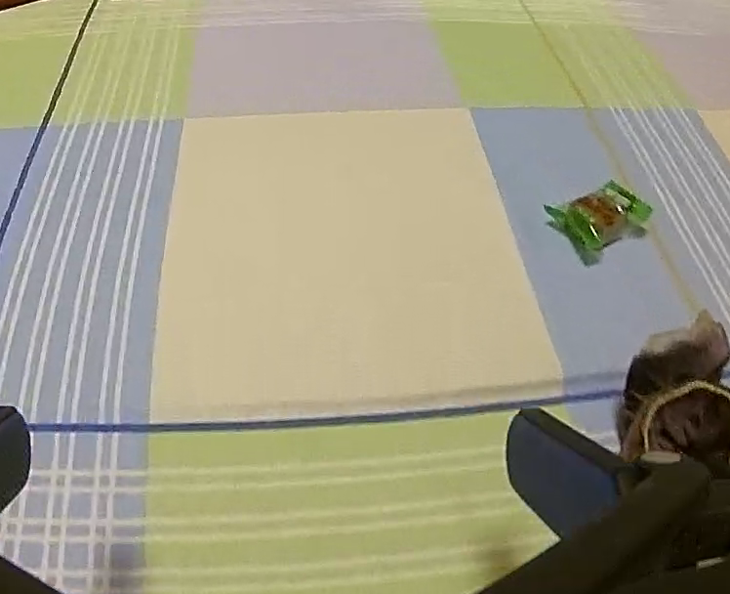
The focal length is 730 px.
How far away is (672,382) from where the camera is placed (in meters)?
0.215

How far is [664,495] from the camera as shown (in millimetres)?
88

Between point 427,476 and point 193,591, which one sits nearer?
point 193,591

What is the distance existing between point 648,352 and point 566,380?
4.1 centimetres

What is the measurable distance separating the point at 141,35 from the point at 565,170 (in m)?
0.254

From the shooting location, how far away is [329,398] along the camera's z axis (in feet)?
0.817

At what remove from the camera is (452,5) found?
453mm

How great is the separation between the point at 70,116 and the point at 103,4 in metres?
0.129

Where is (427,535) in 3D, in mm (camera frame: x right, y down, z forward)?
(21, 74, 218)

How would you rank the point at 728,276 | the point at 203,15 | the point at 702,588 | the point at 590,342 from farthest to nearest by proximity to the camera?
the point at 203,15, the point at 728,276, the point at 590,342, the point at 702,588

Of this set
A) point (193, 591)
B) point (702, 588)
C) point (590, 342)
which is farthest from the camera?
point (590, 342)

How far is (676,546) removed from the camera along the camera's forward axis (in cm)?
8.5

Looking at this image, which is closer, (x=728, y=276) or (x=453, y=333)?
(x=453, y=333)

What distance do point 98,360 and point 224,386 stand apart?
0.156 ft

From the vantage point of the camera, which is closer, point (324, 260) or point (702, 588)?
point (702, 588)

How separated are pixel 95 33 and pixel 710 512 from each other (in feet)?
1.375

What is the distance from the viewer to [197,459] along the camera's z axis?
22.8 centimetres

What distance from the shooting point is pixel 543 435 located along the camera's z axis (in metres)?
0.127

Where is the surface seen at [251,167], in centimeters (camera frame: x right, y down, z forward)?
(-5.1, -5.9, 32.5)

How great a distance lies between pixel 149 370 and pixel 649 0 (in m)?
0.462

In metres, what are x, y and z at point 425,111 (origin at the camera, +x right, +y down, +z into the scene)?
(0.032, -0.094, 0.366)

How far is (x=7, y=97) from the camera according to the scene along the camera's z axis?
349mm

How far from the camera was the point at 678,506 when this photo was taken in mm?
85
